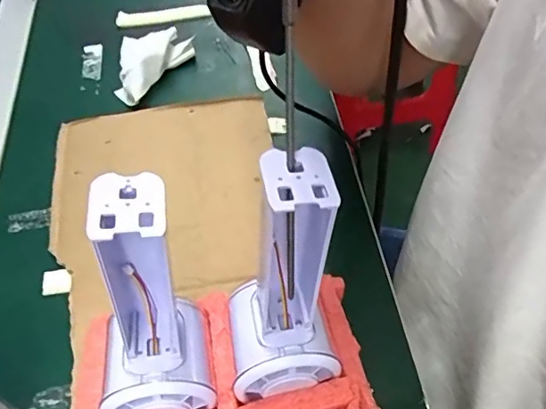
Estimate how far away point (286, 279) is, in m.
0.201
